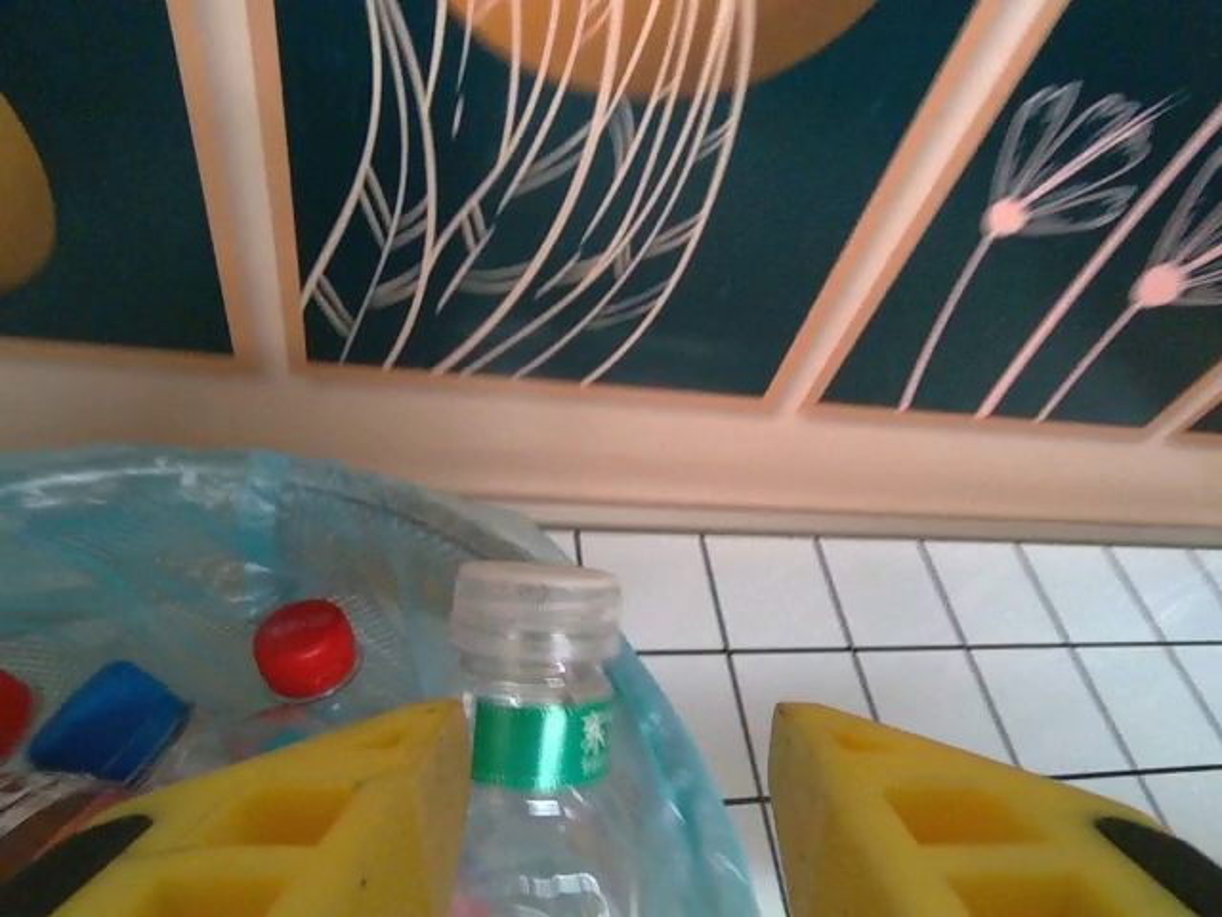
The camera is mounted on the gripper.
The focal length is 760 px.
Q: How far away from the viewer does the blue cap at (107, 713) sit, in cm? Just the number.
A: 19.0
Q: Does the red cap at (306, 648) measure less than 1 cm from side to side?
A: No.
